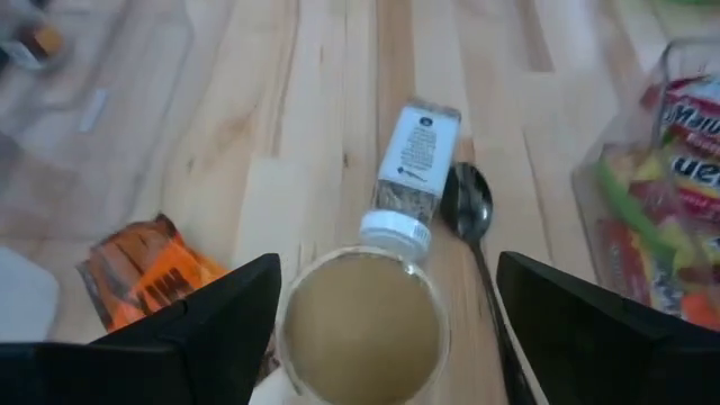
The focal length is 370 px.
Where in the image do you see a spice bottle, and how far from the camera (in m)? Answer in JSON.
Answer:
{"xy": [413, 155], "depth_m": 0.237}

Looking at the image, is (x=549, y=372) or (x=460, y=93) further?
(x=460, y=93)

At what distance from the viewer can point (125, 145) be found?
0.282 m

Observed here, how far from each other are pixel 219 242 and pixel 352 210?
9.5cm

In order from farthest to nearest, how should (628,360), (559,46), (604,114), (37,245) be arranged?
(559,46) → (604,114) → (37,245) → (628,360)

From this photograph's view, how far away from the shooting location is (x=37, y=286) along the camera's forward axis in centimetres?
20.7

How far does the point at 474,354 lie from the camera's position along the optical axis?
22.5 centimetres

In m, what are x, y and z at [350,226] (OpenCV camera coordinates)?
(-0.008, 0.015, 0.260)

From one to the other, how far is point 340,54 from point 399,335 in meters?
0.286

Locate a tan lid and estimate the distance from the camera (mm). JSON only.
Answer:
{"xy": [360, 327], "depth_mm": 124}

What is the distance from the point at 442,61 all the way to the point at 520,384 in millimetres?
273

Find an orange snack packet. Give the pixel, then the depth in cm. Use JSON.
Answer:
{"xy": [144, 273], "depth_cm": 21.3}

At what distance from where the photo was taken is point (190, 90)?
1.016ft

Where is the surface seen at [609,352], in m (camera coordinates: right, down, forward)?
(0.045, 0.027, 0.066)

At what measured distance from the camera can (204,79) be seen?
317 mm

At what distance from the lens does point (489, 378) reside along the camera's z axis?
219 mm

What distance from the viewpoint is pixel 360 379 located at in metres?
0.116

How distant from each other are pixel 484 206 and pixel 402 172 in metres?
0.068

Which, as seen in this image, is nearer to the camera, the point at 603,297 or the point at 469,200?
the point at 603,297

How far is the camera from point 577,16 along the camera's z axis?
0.377 meters
